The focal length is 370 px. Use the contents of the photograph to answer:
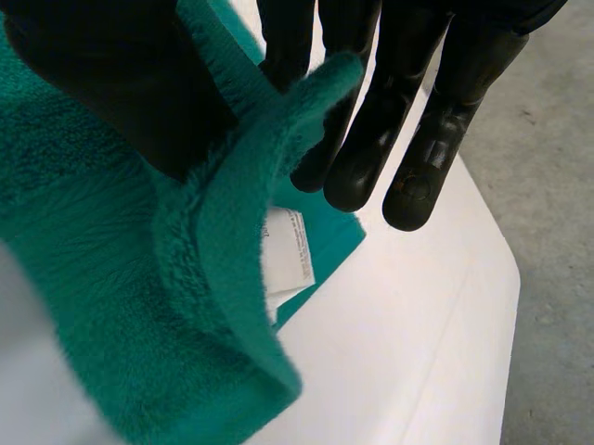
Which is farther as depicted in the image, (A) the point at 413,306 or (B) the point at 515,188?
(B) the point at 515,188

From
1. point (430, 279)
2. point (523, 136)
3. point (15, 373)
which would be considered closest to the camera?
point (15, 373)

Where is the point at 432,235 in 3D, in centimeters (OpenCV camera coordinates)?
(16.0, 1.8, 42.1)

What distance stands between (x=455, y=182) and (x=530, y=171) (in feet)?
0.42

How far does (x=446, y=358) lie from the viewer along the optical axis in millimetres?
369

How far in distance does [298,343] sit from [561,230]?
52.9 cm

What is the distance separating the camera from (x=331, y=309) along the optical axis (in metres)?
0.28

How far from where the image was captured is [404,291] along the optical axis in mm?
346

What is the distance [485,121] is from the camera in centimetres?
56.6

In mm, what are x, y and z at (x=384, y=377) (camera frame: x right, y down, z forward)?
(74, 130, 298)

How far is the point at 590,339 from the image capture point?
605 mm

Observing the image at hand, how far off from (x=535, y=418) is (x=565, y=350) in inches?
7.16

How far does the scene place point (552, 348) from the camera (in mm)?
645

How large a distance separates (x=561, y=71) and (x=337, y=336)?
19.33 inches

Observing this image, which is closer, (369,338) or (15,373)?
(15,373)

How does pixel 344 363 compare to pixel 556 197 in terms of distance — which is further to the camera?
pixel 556 197

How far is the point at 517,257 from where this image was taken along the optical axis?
61.6 cm

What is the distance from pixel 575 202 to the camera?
54.2cm

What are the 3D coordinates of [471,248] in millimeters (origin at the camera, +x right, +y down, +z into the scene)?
(239, 40, 490)

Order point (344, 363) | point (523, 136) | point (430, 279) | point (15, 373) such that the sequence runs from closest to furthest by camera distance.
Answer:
point (15, 373) < point (344, 363) < point (430, 279) < point (523, 136)

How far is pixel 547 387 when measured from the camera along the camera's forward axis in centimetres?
67.8

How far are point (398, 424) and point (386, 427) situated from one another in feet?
0.06

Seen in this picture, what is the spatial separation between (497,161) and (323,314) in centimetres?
46.2
